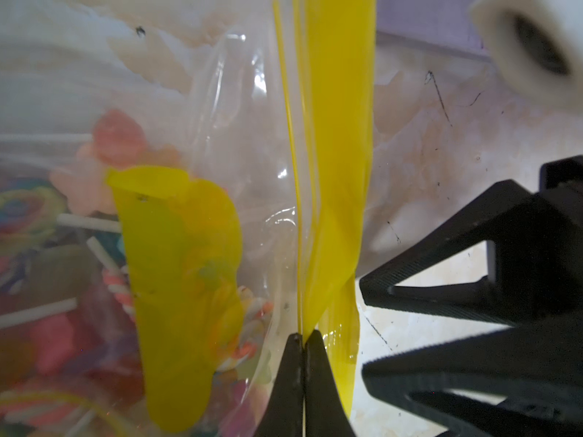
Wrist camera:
Query: How far from the camera would you say the ziploc bag @ (243, 113) is? Answer in centimetres. Tell me briefly.
Result: About 10.6 centimetres.
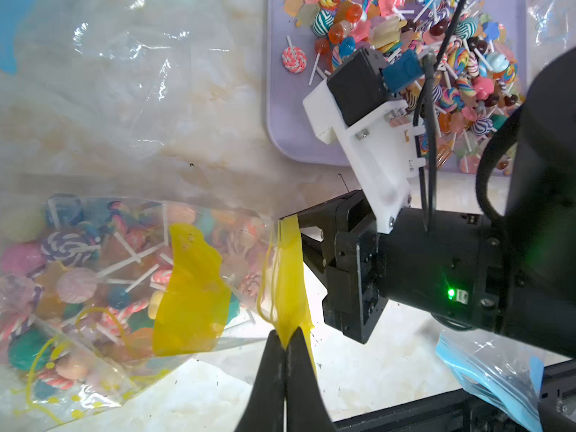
Query: How far from the camera would you say the surface at (428, 251) is? Answer in centimetres. Tell me briefly.
Result: About 13.4 centimetres.
